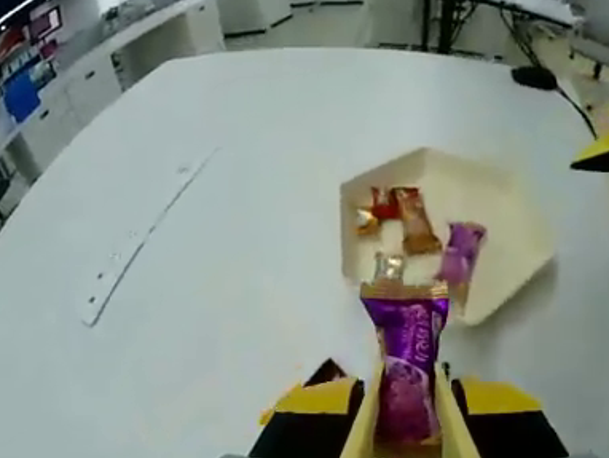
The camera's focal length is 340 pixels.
Question: Does the surface at (326, 173) or the surface at (284, 85) sit farther from the camera?
Answer: The surface at (284, 85).

Question: Please determine how far apart the surface at (326, 173) and the surface at (284, 85) are.
Answer: 30.5 cm.

Question: What's the spatial distance between the surface at (171, 232) and the surface at (471, 120)?
Answer: 45.0 cm.

Question: Is the surface at (200, 158) less than 71 cm from the camera?
Answer: Yes.

Question: Given the surface at (171, 232) and the surface at (396, 383), return the one farther from the camera.
Answer: The surface at (171, 232).

